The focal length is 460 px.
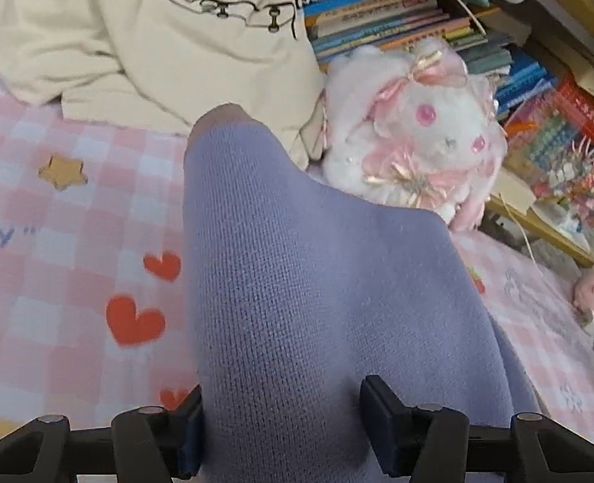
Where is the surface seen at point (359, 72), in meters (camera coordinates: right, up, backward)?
(0.058, 0.160, -0.408)

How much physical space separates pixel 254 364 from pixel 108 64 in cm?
32.5

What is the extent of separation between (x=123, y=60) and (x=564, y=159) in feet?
1.905

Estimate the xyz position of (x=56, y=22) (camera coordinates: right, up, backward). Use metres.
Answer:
(-0.206, 0.193, -0.324)

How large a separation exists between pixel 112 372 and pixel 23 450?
13.7 cm

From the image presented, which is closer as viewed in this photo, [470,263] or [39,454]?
[39,454]

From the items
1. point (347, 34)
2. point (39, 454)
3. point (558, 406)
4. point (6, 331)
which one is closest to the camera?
point (39, 454)

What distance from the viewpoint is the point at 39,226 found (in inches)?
9.54

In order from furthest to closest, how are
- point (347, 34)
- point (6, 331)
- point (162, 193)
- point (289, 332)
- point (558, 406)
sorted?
point (347, 34), point (558, 406), point (162, 193), point (6, 331), point (289, 332)

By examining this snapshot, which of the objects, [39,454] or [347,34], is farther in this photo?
[347,34]

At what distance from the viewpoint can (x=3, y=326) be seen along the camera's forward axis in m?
0.190

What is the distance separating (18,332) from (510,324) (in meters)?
0.443

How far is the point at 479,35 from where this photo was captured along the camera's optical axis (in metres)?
0.490

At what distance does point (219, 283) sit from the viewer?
0.133m

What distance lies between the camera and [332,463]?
11.2 cm

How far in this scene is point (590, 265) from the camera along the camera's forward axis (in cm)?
65.7

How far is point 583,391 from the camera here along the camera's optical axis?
0.438 m

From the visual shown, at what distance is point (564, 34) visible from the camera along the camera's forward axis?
53.2 cm

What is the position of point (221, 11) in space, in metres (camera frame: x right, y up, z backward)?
(-0.070, 0.218, -0.390)

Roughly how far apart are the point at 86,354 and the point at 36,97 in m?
0.227

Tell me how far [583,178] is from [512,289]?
0.241 meters

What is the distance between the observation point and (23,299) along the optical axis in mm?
206

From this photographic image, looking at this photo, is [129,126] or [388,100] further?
[388,100]
